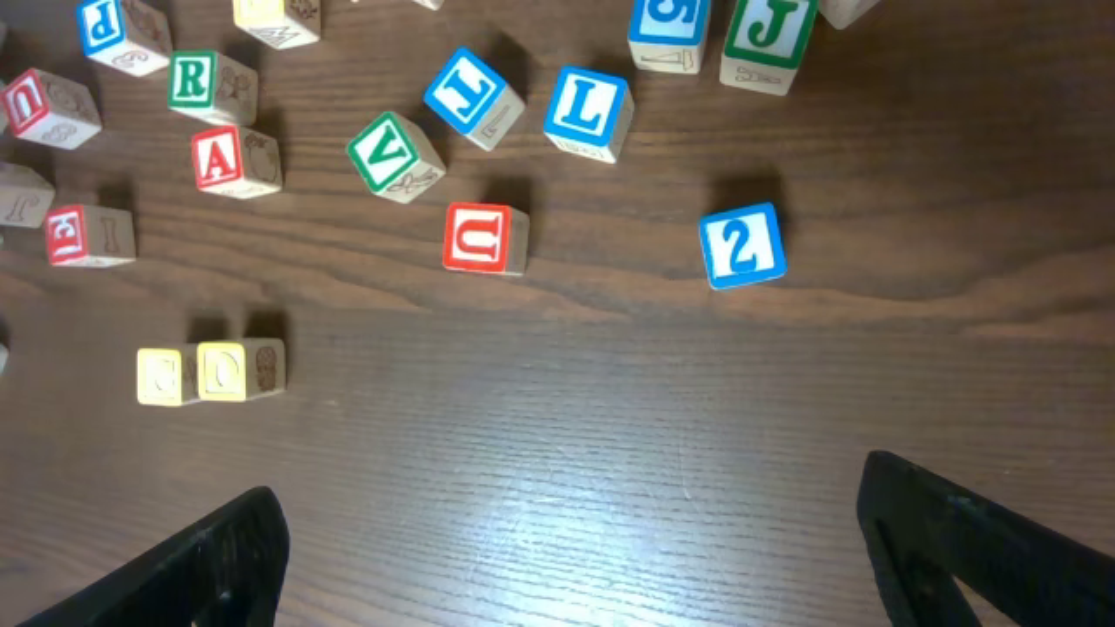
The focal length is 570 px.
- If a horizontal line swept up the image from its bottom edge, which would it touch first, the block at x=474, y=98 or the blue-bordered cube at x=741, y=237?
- The blue-bordered cube
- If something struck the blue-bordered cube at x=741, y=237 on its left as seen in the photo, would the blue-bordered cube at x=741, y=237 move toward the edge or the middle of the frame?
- The edge
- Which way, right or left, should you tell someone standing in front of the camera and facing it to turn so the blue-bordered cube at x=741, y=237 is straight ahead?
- Left
